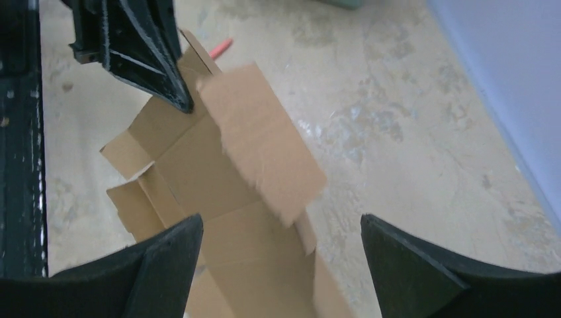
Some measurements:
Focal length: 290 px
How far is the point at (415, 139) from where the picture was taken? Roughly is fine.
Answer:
~471 mm
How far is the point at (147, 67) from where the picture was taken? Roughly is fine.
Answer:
~247 mm
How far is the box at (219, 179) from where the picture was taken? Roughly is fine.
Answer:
~270 mm
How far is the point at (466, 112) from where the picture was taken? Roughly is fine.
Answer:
~502 mm
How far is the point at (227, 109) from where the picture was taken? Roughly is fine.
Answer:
~147 mm
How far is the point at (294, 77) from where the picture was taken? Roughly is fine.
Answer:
~486 mm
